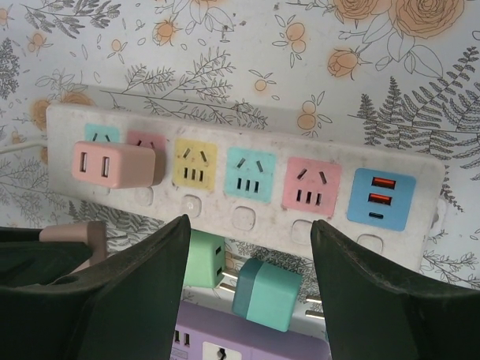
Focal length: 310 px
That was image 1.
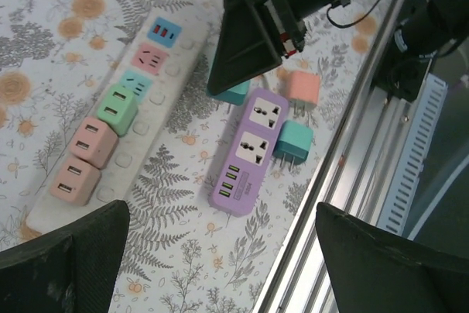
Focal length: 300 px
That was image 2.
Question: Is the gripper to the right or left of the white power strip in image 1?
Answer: Left

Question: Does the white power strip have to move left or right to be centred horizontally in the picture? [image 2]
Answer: Right

